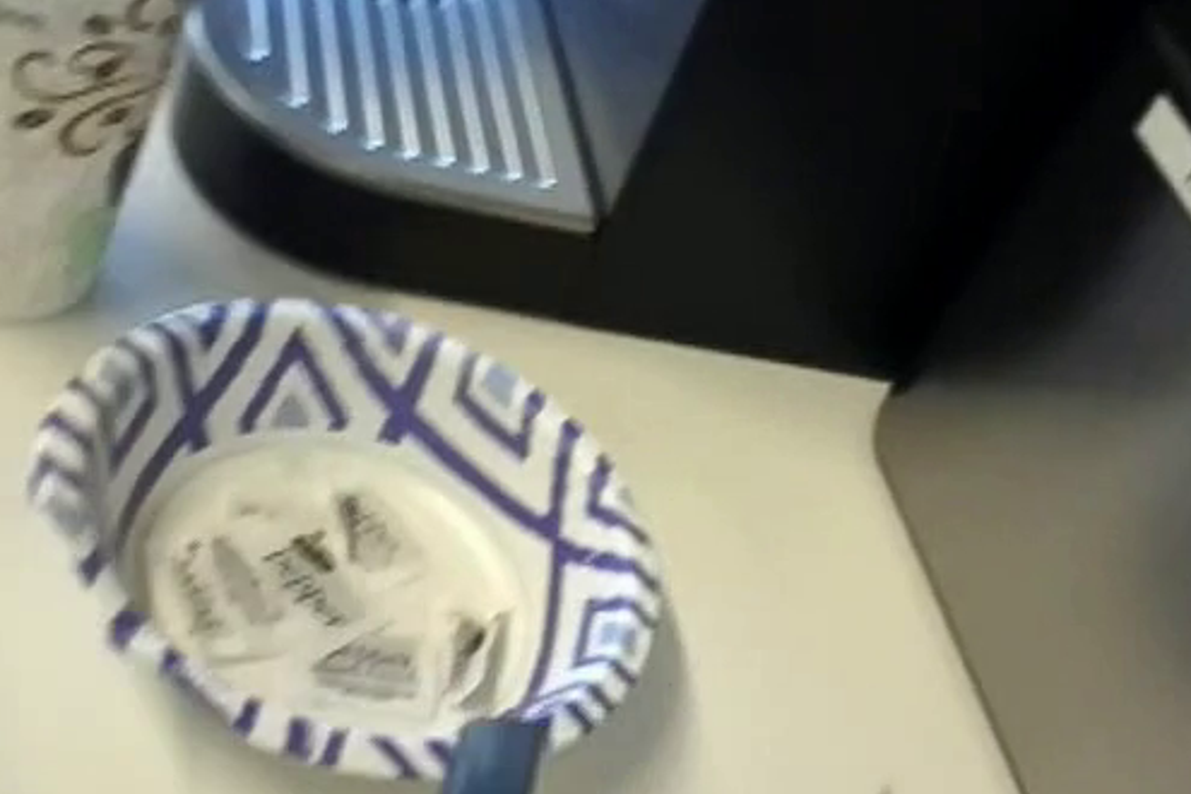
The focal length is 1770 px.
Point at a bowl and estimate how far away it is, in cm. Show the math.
Position in the image: (583, 518)
Opposite edges: (98, 354), (606, 720)
Apparent size = sqrt((606 - 98)^2 + (720 - 354)^2) = 626 px
Physical size: about 14.9 cm
Distance from the camera = focal length * physical size / apparent size = 1770 * 14.9 / 626 = 42.1 cm
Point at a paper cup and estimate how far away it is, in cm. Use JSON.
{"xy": [3, 114], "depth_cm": 40.6}
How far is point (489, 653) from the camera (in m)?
0.450
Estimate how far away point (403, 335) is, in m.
0.467
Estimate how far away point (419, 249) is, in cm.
52.2
